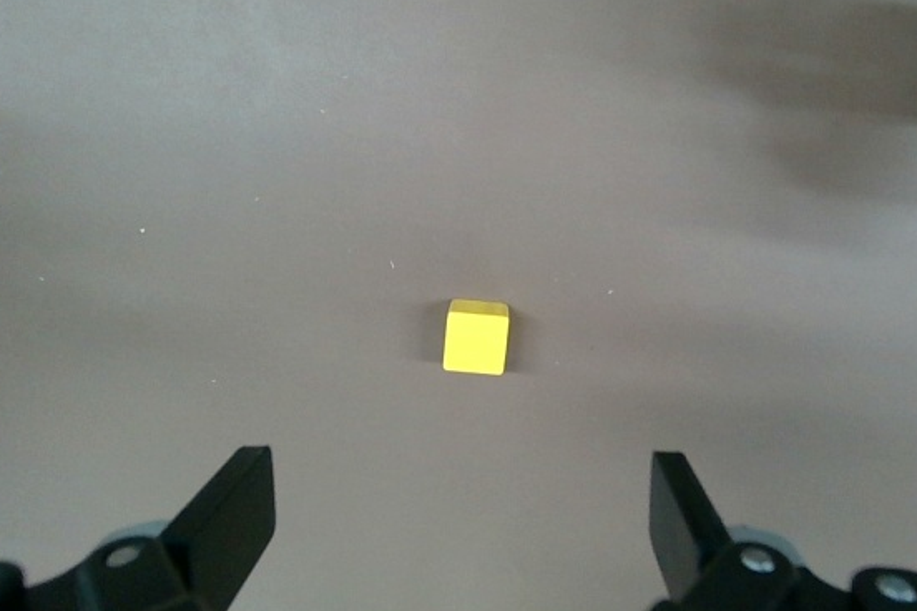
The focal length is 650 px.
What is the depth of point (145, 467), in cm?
58.7
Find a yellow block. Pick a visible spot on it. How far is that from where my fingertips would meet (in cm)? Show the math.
Where the fingertips would meet: pixel (468, 467), depth ≈ 16.4 cm
Yellow block: pixel (475, 337), depth ≈ 52.0 cm
Ahead = object depth - fingertip depth = 52.0 - 16.4 = 35.6 cm
Right of the fingertips ≈ -1.7 cm
Down from the fingertips ≈ 2.5 cm
Straight-line distance = √(ahead² + right² + down²) = √(35.6² + (-1.7)² + 2.5²) = 35.7 cm
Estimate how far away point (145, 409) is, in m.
0.580
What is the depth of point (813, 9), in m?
0.533
